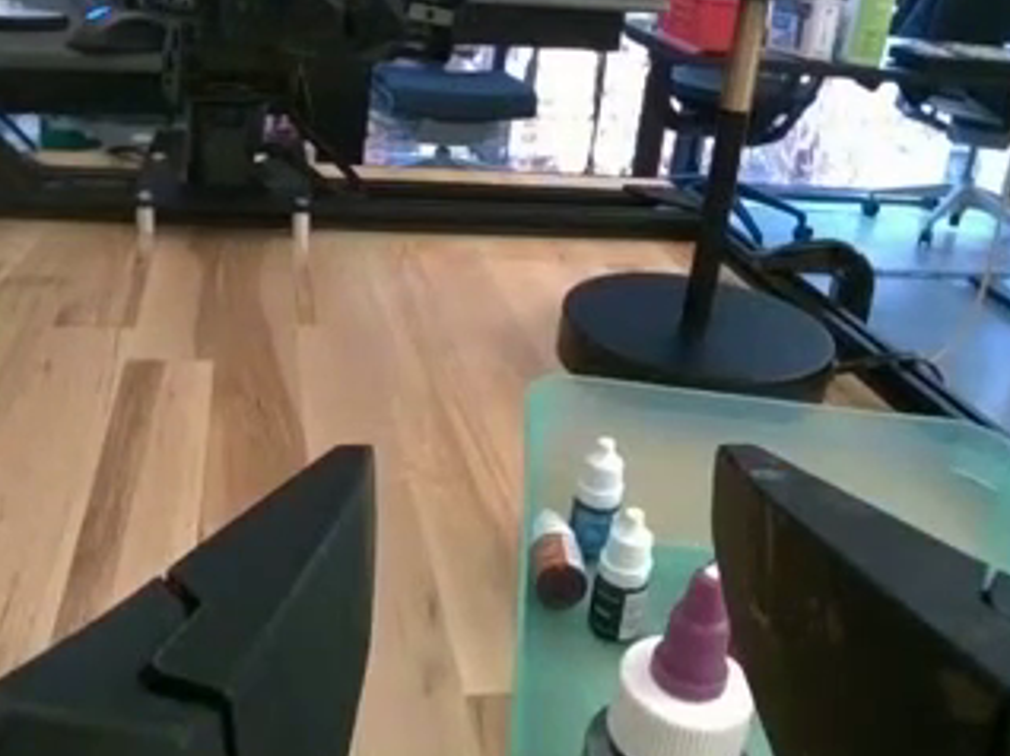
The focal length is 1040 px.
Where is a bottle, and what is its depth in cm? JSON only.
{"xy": [627, 554], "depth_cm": 35.2}
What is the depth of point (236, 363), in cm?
53.5
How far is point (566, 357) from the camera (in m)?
0.56
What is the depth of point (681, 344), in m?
0.55
